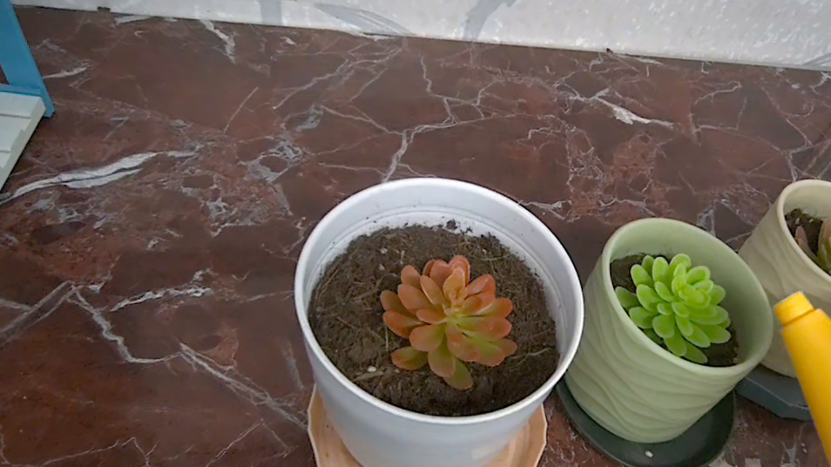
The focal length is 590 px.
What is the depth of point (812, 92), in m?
0.706
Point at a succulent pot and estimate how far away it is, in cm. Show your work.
Pixel: (636, 388)
Edges: (581, 407), (732, 250)
Size in pixels = √((732 - 581)² + (407 - 250)²) = 218 px
True size ≈ 12.9 cm
Depth = focal length × true size / size in pixels = 590 × 12.9 / 218 = 34.9 cm
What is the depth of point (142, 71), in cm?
47.3
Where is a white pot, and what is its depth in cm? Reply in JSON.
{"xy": [421, 450], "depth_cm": 24.1}
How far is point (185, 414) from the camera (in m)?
0.324
